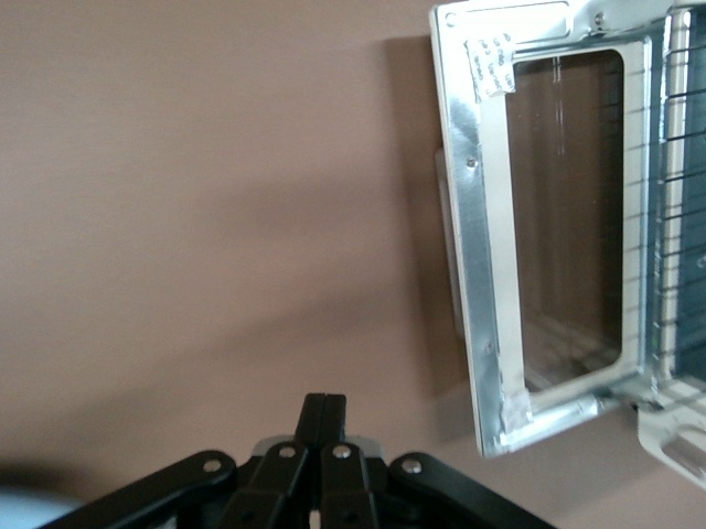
Along the viewing direction, how far away is point (320, 64)? 243 millimetres
Along the viewing direction, how far away is point (463, 165)? 240 millimetres
Along the viewing direction, how far away is point (256, 500)? 81 millimetres
Along the viewing direction, how far away is point (549, 433)? 307 millimetres
Along the viewing direction, how far away is point (348, 306)? 280 millimetres
Along the viewing direction, how far away is point (233, 417)? 270 millimetres
